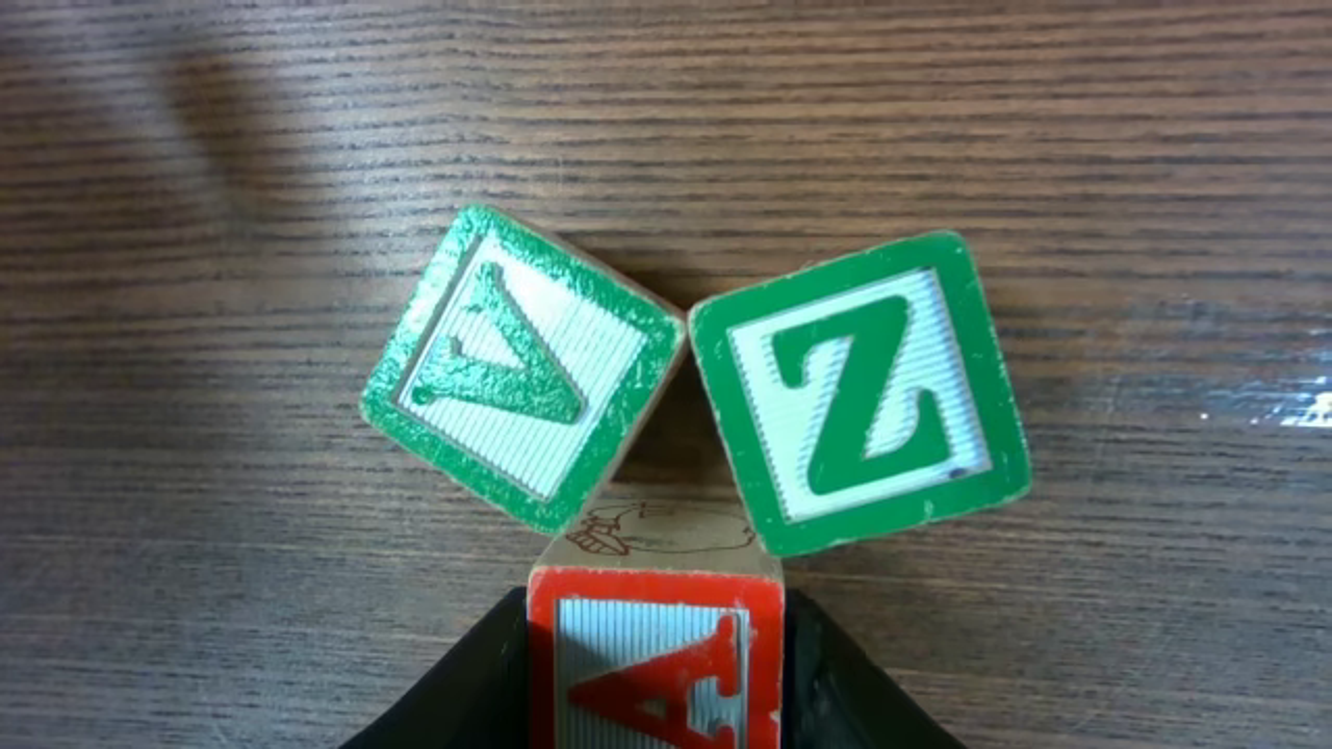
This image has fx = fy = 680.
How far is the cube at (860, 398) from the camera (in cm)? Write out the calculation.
Actual span ≈ 3.1 cm
Endpoints: (722, 439), (1000, 357)
Span in the image = sqrt((1000 - 722)^2 + (439 - 357)^2) = 290 px
Distance = focal length * actual span / span in the image = 680 * 3.1 / 290 = 7.3 cm
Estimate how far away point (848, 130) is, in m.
0.101
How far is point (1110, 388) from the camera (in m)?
0.099
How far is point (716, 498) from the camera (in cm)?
10.7
